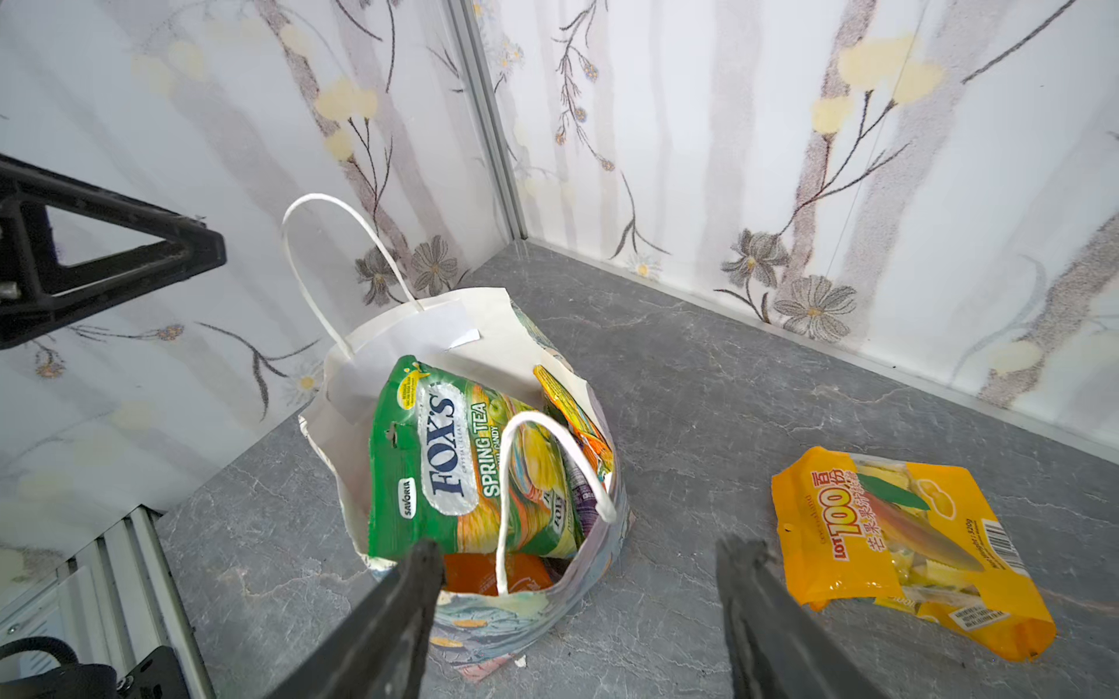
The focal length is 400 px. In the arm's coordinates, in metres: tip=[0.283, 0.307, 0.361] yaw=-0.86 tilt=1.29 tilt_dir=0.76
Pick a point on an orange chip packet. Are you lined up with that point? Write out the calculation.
Orange chip packet: pixel (891, 532)
Going straight down, the gripper lands: below the image
Error right in the image ~ 0.223 m
Error up in the image ~ 0.096 m
Image right, in the arm's axes = (cos(yaw), sin(yaw)) = (cos(-0.86), sin(-0.86)) = (0.652, -0.758)
Image up, in the arm's axes = (-sin(yaw), cos(yaw)) = (0.758, 0.652)
Move = error right * image right + error up * image up = 0.223 * (0.652, -0.758) + 0.096 * (0.758, 0.652) = (0.218, -0.106) m
New position = tip + move = (0.283, 0.307) + (0.218, -0.106) = (0.501, 0.201) m
Length of the move = sqrt(0.218**2 + (-0.106)**2) = 0.242 m
Lined up (within 0.02 m)? 0.242 >= 0.02, so no
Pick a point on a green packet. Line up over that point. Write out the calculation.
Green packet: pixel (440, 418)
Going straight down, the gripper lands: below the image
Error right in the image ~ -0.108 m
Error up in the image ~ 0.130 m
Image right, in the arm's axes = (cos(yaw), sin(yaw)) = (cos(-0.86), sin(-0.86)) = (0.652, -0.758)
Image up, in the arm's axes = (-sin(yaw), cos(yaw)) = (0.758, 0.652)
Move = error right * image right + error up * image up = -0.108 * (0.652, -0.758) + 0.130 * (0.758, 0.652) = (0.028, 0.167) m
New position = tip + move = (0.283, 0.307) + (0.028, 0.167) = (0.311, 0.474) m
Length of the move = sqrt(0.028**2 + 0.167**2) = 0.169 m
Lined up to begin with (within 0.02 m)? 0.169 >= 0.02, so no
